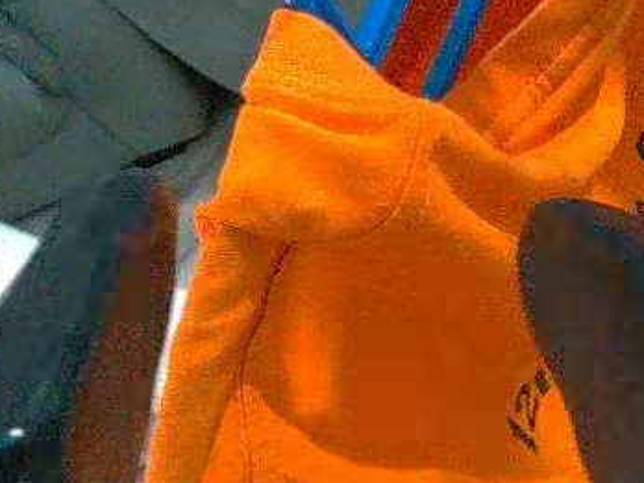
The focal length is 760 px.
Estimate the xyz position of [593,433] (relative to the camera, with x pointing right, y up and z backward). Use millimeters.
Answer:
(31, -22, -88)

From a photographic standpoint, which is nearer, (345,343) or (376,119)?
(376,119)

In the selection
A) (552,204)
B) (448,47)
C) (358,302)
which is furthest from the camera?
(448,47)

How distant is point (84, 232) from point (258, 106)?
46mm

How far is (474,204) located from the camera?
0.135 meters

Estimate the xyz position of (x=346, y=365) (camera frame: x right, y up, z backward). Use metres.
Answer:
(0.005, -0.024, -0.148)

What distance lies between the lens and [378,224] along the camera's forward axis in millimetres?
122

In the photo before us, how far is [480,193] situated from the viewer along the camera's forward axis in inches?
5.26

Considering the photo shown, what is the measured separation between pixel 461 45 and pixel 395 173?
100mm

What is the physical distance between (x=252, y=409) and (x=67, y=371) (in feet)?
0.253

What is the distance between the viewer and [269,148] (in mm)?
113

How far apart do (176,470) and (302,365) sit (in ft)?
0.100

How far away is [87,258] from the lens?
2.85 inches

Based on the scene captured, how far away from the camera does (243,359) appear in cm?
12.9

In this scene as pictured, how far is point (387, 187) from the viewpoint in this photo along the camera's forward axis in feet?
0.386

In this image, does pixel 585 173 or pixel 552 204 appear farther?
pixel 585 173

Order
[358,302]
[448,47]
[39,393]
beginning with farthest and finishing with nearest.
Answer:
[448,47] > [358,302] > [39,393]

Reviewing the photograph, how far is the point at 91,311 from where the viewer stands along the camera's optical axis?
0.067m

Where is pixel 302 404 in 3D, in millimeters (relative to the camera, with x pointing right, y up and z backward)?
(-4, -31, -145)

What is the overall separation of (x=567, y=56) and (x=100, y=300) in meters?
0.145

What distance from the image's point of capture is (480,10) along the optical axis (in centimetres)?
20.6

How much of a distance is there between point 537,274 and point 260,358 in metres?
0.054

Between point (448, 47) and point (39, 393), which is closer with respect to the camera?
point (39, 393)
